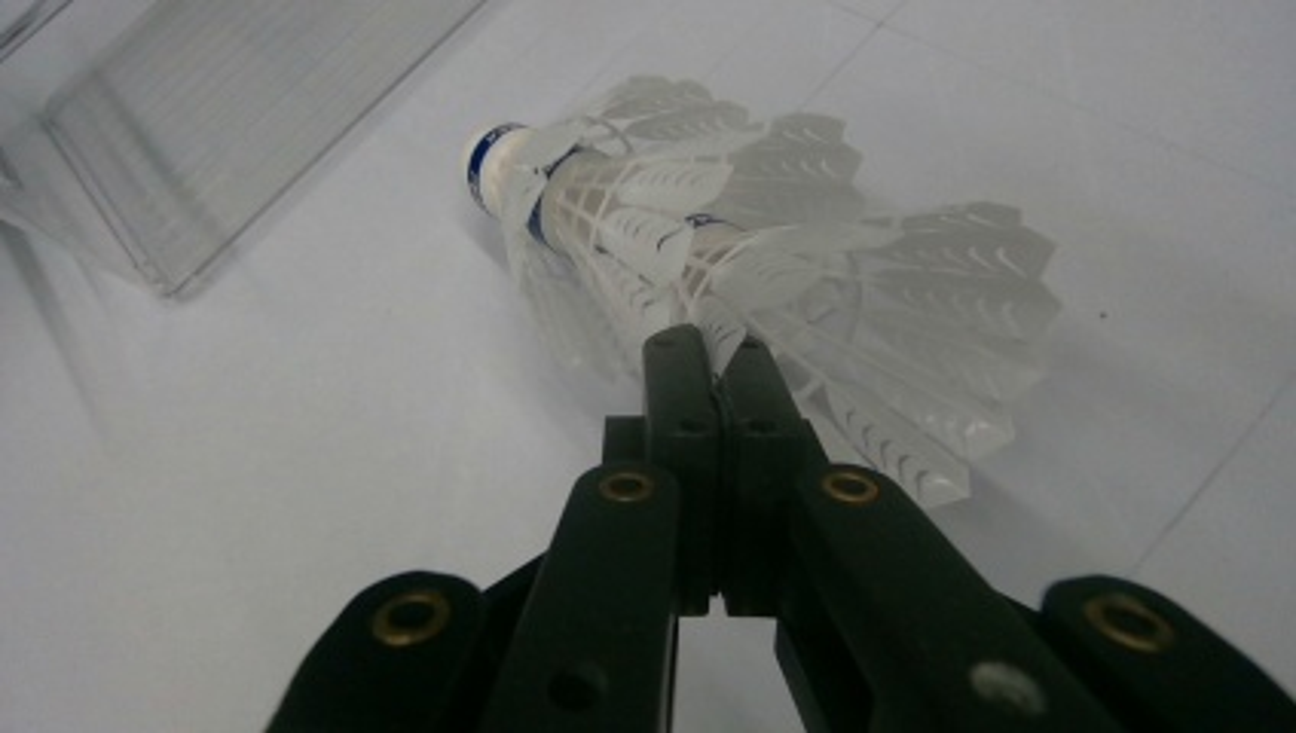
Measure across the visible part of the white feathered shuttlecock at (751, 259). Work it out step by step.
True size ≈ 14.1 cm
Opposite edges: (471, 145), (1037, 375)
Size in pixels = √((1037 - 471)² + (375 - 145)²) = 611 px
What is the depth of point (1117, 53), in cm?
15.8
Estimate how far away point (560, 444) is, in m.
0.159
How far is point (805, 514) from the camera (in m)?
0.069
